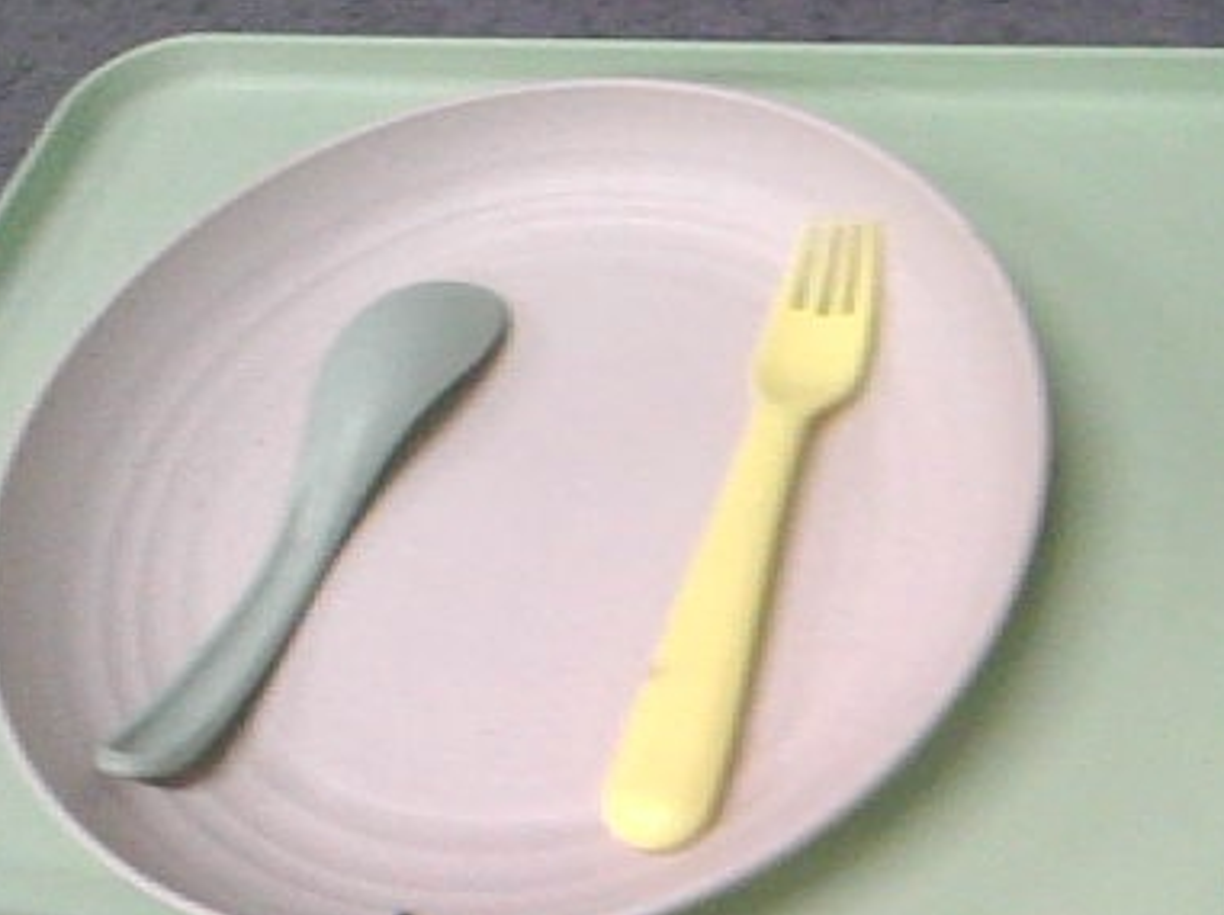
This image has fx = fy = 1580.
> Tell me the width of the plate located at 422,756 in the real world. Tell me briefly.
About 8.6 inches across.
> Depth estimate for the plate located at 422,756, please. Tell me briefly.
The plate located at 422,756 sits about 12.7 inches away.
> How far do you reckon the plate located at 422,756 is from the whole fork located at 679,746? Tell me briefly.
That's roughly 2.2 inches.
